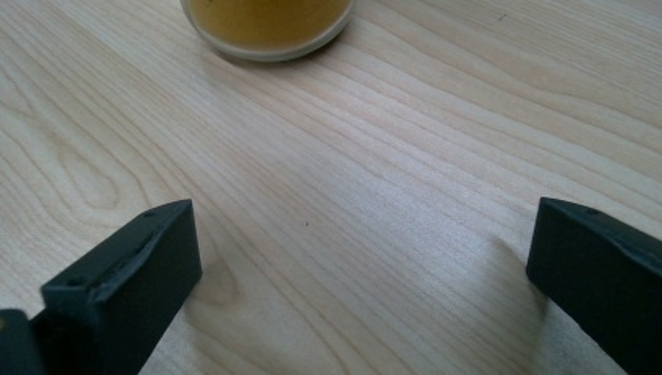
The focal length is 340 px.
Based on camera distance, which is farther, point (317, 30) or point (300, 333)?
point (317, 30)

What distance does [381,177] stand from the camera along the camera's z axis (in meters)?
0.10

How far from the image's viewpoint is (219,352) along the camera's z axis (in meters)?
0.08

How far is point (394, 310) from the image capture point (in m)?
0.09

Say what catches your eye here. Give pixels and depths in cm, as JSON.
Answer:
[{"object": "orange jar", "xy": [269, 27], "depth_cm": 10.6}]

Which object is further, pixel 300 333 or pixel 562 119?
pixel 562 119

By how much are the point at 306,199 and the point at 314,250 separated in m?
0.02

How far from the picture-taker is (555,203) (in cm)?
7.6

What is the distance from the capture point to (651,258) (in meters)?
0.06

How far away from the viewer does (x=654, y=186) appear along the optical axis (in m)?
0.10

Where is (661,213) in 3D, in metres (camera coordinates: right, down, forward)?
(0.098, 0.007, 0.100)

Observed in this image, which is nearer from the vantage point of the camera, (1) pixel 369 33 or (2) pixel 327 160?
(2) pixel 327 160

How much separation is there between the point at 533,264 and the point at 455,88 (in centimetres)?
6.6

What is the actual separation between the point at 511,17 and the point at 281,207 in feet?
0.39

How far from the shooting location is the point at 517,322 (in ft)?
0.28

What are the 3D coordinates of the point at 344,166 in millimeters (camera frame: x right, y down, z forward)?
(5, -7, 106)

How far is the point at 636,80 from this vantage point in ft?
0.39

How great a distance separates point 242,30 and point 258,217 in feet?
0.20
